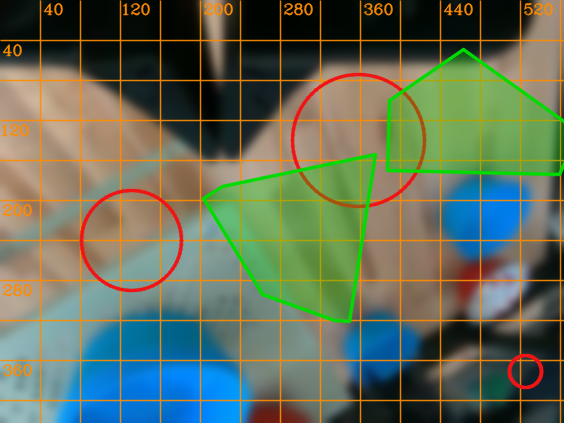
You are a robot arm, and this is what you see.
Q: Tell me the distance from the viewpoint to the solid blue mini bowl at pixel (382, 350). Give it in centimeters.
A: 64.0
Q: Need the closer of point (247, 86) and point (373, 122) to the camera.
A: point (247, 86)
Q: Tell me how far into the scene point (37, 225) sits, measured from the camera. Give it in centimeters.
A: 33.0
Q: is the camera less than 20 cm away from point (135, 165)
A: No.
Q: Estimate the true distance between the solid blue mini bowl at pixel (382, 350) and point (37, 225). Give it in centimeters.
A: 54.2
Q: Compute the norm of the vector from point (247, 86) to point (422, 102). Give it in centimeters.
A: 42.4
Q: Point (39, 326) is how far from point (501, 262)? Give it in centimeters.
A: 61.8
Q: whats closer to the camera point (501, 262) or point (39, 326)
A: point (39, 326)
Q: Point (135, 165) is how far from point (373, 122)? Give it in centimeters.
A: 25.5
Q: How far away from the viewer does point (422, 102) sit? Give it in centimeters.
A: 44.1
